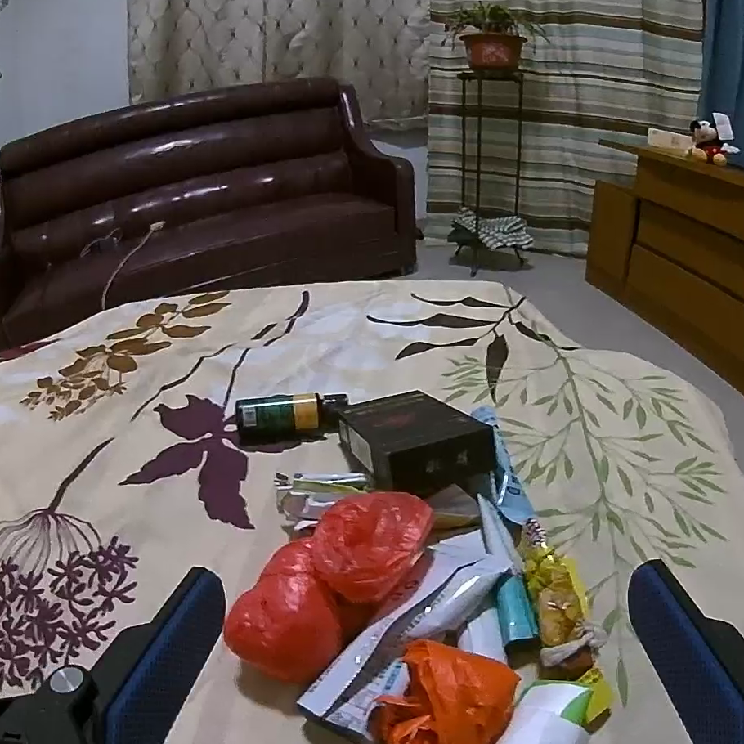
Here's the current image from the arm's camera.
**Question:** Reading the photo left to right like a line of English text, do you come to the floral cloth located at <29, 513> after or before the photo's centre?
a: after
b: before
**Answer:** b

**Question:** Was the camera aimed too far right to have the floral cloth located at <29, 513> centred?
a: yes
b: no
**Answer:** a

